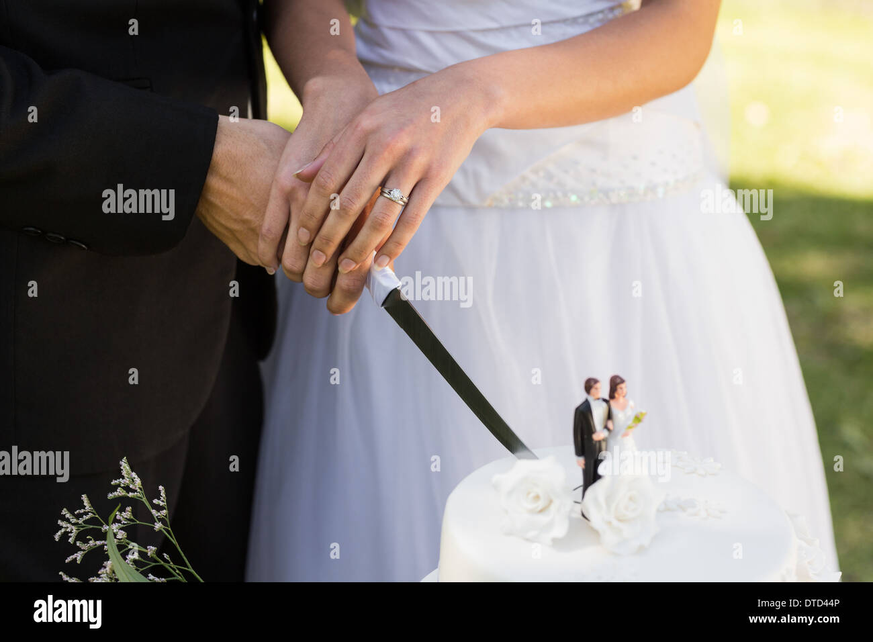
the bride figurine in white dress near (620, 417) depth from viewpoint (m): 0.906
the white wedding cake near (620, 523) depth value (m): 0.860
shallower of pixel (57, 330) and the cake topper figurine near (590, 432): cake topper figurine near (590, 432)
